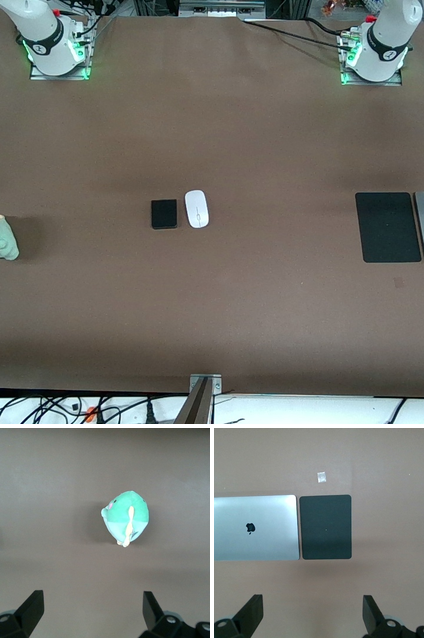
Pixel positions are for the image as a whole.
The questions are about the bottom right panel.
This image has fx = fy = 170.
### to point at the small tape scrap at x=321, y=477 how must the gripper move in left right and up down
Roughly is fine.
Right 0 cm, up 21 cm.

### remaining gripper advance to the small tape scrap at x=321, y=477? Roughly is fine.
37 cm.

